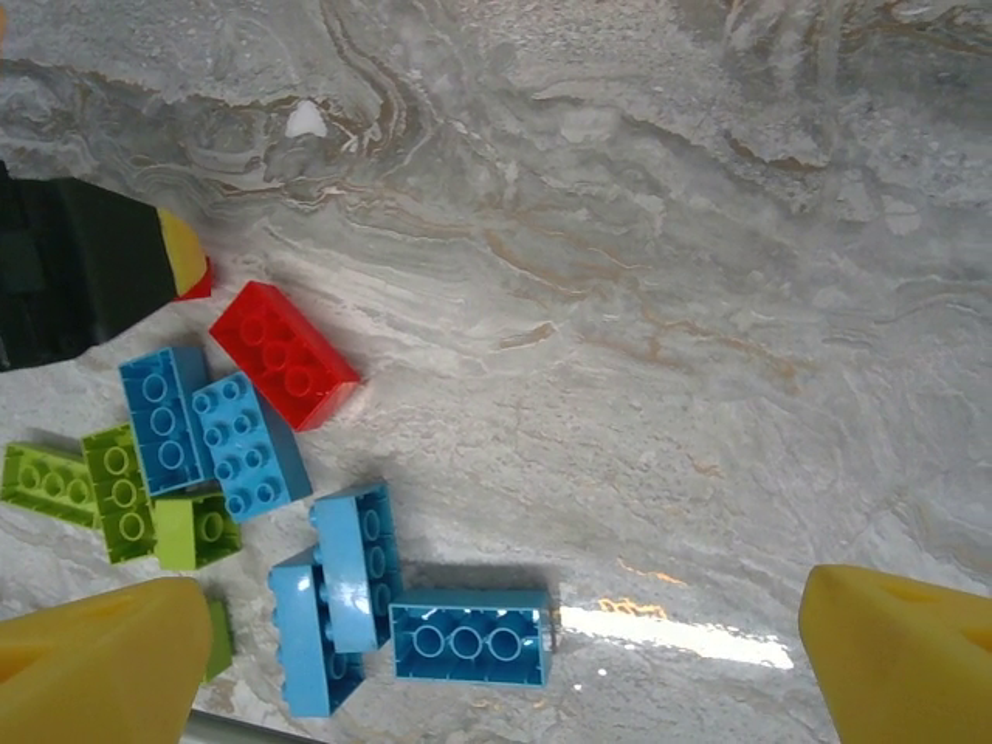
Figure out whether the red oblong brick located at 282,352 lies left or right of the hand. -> left
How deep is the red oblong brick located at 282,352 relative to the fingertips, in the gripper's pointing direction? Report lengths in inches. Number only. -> 6.9
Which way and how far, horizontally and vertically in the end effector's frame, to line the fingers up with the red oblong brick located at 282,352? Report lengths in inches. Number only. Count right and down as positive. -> [-3.7, 1.3]
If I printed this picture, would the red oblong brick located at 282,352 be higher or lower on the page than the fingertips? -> higher
